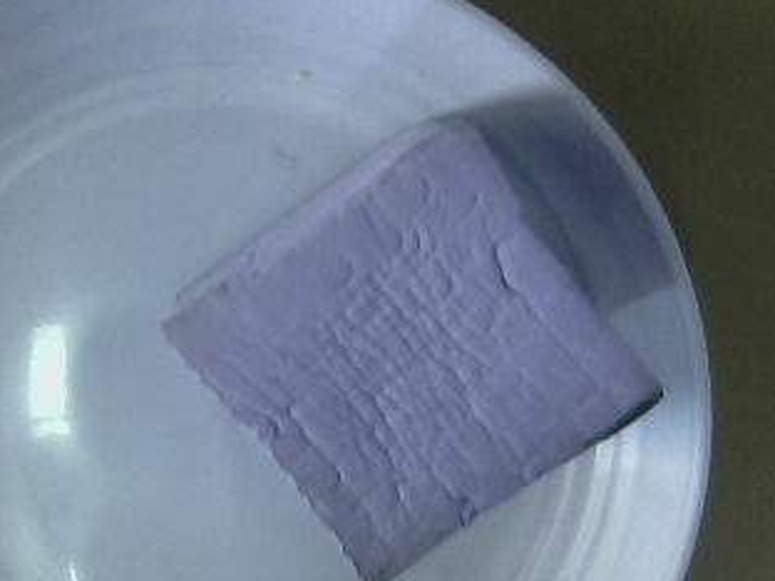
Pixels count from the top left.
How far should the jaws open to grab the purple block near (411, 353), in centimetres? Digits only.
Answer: 5.5
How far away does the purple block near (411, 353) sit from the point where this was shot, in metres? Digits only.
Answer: 0.188
